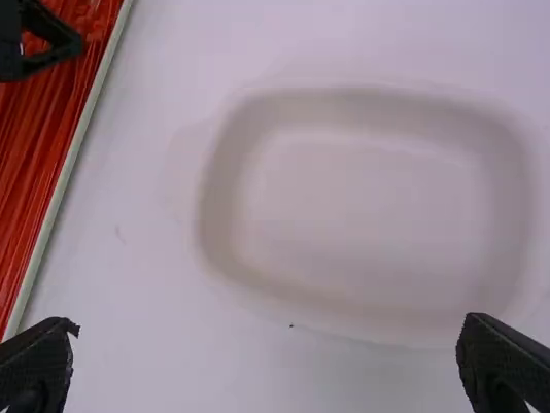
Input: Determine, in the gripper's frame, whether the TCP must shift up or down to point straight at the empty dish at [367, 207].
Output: Down
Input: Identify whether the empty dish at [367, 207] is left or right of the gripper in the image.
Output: Right
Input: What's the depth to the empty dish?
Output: 0.259m
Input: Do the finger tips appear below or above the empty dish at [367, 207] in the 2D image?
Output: Below
